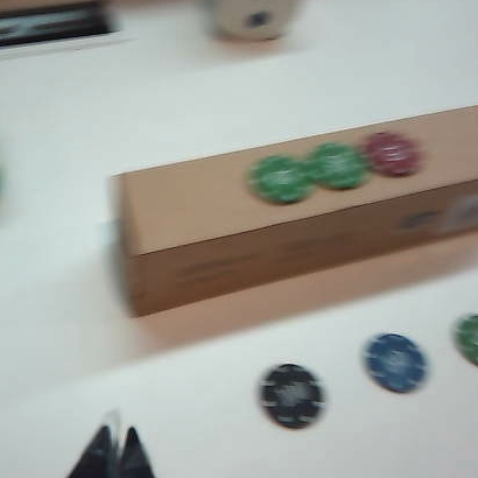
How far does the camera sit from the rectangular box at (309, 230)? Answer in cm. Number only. 32.6
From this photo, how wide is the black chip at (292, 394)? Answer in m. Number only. 0.038
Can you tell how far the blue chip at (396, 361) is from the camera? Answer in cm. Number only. 33.2
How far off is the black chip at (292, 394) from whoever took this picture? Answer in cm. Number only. 31.7
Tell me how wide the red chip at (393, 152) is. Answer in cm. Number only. 3.9
